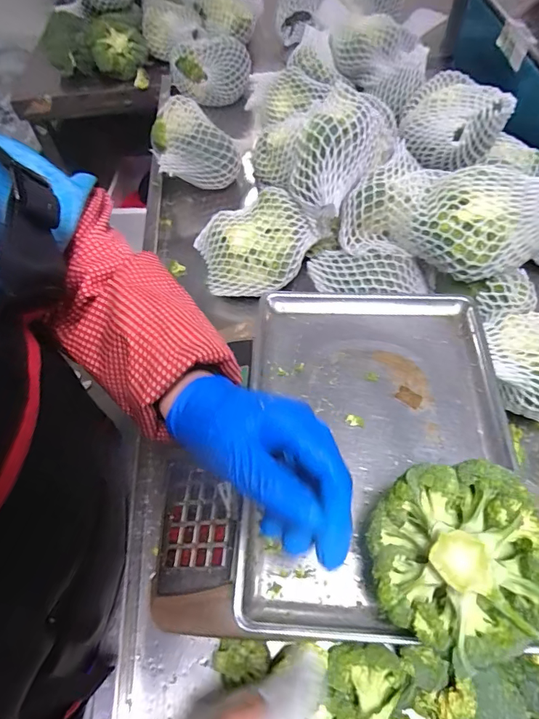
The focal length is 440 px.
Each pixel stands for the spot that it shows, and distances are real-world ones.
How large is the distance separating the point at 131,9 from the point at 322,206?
2.801 ft

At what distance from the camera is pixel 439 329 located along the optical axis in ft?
1.607

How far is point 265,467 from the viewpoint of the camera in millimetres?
238

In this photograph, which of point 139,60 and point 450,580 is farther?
point 139,60

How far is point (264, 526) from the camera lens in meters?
0.274

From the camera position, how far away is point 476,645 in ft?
0.893

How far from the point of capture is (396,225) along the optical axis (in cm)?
54.2

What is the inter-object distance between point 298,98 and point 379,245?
1.317 feet

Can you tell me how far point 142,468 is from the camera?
533 millimetres

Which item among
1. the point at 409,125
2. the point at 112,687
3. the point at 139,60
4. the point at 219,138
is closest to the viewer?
the point at 112,687

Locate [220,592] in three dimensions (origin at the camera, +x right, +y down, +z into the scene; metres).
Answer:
(-0.044, 0.207, 0.391)

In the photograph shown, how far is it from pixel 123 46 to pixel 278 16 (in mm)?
362

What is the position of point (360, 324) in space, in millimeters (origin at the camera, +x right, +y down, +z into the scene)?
(103, -40, 499)

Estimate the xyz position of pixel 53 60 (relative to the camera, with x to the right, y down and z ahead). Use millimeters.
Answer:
(-513, -709, 1019)

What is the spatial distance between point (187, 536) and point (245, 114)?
0.901 metres

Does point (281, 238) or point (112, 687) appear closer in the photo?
point (112, 687)

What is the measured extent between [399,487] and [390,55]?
2.771 feet

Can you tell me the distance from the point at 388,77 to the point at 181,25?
1.698ft

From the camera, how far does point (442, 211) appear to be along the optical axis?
19.88 inches

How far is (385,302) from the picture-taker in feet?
1.639

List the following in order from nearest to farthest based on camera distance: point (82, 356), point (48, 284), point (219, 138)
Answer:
point (48, 284) → point (82, 356) → point (219, 138)

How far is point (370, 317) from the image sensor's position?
50.1cm

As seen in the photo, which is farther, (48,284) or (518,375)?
(518,375)
